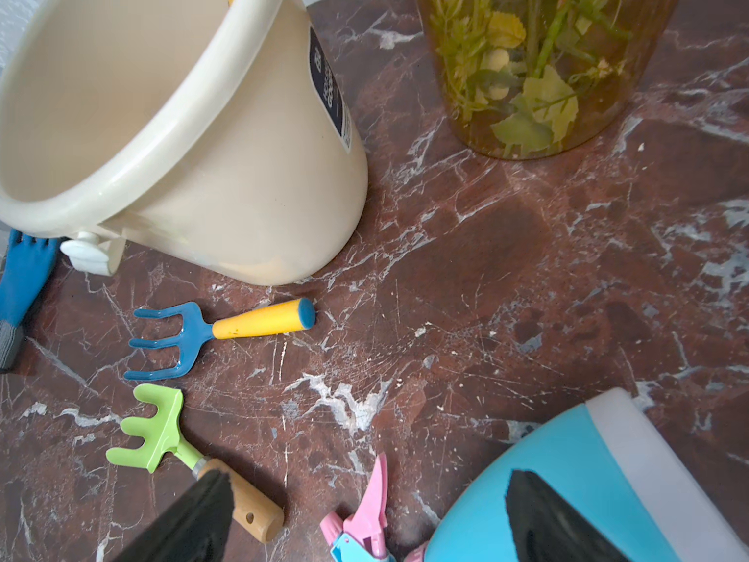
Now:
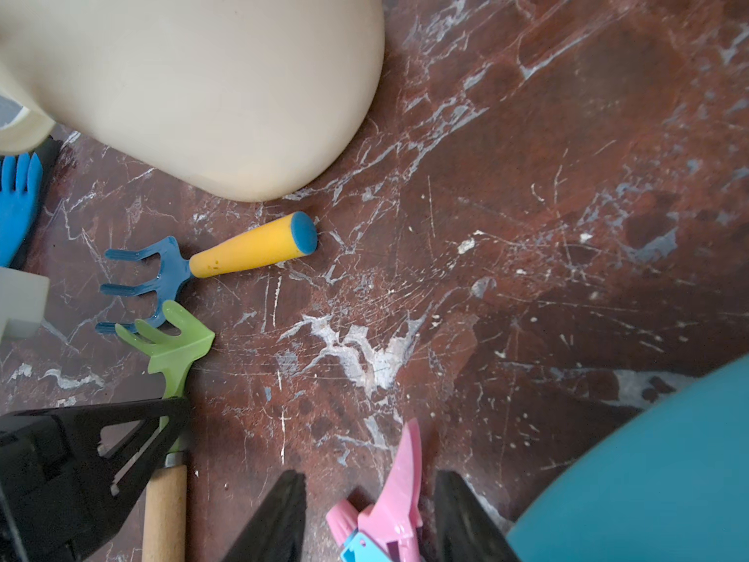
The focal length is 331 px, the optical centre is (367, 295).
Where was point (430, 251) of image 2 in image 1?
[396, 333]
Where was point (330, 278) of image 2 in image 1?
[325, 346]
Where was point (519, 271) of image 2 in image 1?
[453, 352]
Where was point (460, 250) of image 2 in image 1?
[416, 334]
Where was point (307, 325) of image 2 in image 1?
[306, 381]
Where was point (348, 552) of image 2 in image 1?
[336, 549]
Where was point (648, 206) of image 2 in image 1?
[527, 317]
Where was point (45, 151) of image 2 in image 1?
hidden
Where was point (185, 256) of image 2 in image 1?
[207, 321]
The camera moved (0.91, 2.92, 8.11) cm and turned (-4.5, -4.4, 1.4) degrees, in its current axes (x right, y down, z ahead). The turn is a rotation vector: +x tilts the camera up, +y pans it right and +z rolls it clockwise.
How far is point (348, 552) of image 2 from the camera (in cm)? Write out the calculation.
Match in image 1: (336, 549)
Lens distortion: small, but non-square pixels can throw off triangulation
Estimated depth ≈ 15.9 cm
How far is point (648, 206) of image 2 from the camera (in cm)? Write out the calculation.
Match in image 1: (527, 317)
Lens distortion: small
Corrected for the turn = (527, 317) rotated by (4.5, 4.4, -1.4) degrees = (560, 287)
Shift in x = 560 - 648 = -88 px
Pixels from centre = 560 - 367 = 193 px
Depth = (focal length * move right - pixels from centre * move ahead) / shift = (331 * 0.91 - 193 * 8.11) / (-88) = (301.21 - 1565.23) / (-88) = -1264.02 / (-88) = 14.4 cm
